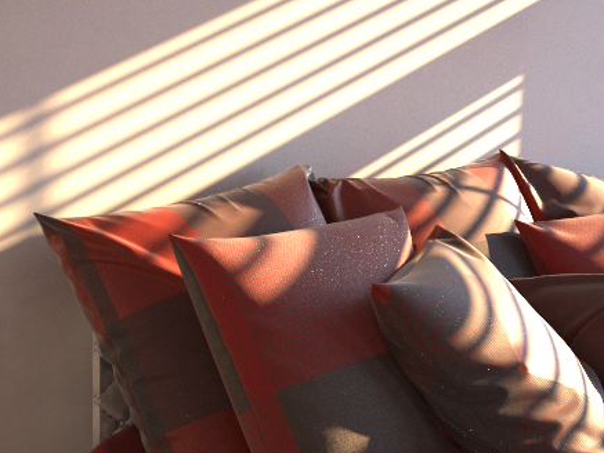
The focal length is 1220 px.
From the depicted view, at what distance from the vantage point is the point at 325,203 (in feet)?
9.29

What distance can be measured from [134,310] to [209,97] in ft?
2.15

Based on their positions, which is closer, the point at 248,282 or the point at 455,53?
the point at 248,282

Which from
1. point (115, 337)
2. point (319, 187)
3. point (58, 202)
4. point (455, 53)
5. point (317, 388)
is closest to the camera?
point (317, 388)

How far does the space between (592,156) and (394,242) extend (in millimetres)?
1362

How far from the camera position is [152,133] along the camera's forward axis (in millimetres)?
2756

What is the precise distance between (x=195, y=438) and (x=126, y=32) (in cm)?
92

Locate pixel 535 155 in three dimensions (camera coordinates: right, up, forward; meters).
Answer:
(0.68, 0.21, 3.65)

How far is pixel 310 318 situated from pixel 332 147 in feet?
3.04

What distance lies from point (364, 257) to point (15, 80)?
2.66 ft

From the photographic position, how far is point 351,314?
2346 millimetres

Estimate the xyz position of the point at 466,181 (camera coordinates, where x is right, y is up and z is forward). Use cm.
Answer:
(41, 11, 308)

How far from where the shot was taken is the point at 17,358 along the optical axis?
261 centimetres

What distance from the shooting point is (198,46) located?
9.20ft

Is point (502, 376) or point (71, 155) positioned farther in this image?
point (71, 155)

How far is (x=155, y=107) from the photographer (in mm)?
2752

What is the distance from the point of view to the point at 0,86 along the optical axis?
98.1 inches

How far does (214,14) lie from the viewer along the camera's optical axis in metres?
2.82

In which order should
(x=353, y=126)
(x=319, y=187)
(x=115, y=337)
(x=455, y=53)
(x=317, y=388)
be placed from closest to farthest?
(x=317, y=388) → (x=115, y=337) → (x=319, y=187) → (x=353, y=126) → (x=455, y=53)

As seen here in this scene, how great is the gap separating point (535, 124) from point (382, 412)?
5.22 feet

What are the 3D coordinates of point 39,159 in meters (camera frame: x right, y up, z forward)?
(-0.56, 0.14, 2.58)

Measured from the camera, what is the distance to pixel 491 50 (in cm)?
346

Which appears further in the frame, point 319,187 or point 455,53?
point 455,53
